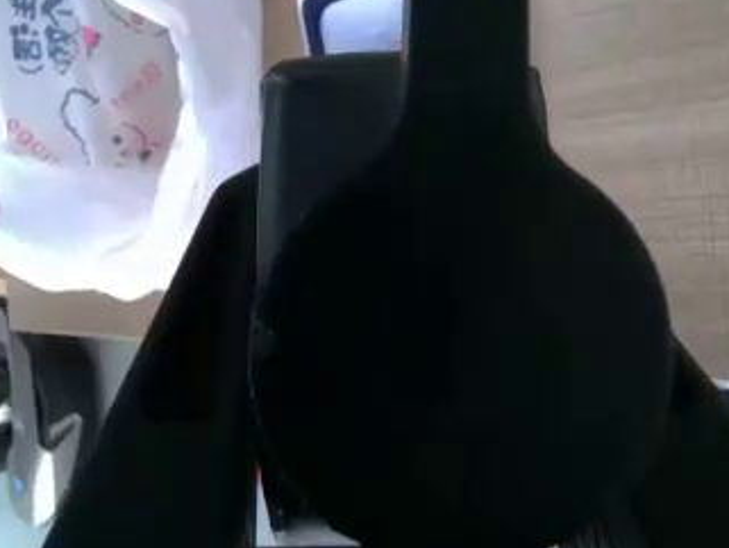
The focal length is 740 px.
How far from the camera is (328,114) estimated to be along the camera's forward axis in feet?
0.301

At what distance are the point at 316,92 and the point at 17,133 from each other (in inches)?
20.45

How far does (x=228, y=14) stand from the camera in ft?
1.495

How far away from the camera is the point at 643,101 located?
1.243 feet

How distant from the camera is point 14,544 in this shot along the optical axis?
266.3 cm

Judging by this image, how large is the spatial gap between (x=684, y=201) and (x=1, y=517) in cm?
296.5

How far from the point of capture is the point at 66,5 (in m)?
0.570

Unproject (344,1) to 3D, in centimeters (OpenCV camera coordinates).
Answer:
(-1.2, -15.5, 41.3)

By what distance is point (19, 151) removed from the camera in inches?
21.11

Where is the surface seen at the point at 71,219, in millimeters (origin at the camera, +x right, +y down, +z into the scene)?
(-217, -40, 535)

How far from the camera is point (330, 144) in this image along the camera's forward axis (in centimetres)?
9.1

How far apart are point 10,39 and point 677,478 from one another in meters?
0.581

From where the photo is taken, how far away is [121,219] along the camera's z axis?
54.9cm

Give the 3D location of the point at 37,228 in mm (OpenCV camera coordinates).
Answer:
(-238, -33, 525)

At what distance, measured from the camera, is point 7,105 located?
1.749 ft
